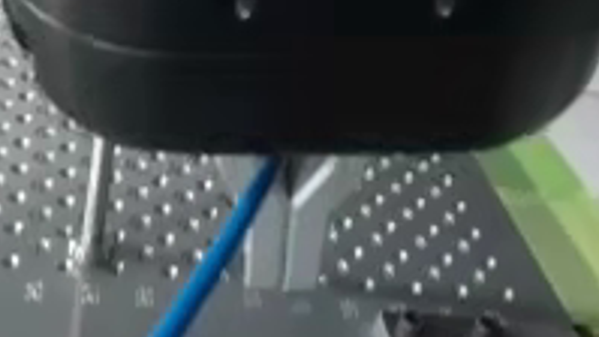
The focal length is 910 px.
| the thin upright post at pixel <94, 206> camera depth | 0.329 m |
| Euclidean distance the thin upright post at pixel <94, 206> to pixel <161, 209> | 0.053 m |
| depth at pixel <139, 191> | 0.385 m |
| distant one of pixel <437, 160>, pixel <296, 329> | pixel <437, 160> |
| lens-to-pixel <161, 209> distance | 0.379 m |
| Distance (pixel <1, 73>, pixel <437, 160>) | 0.219 m |
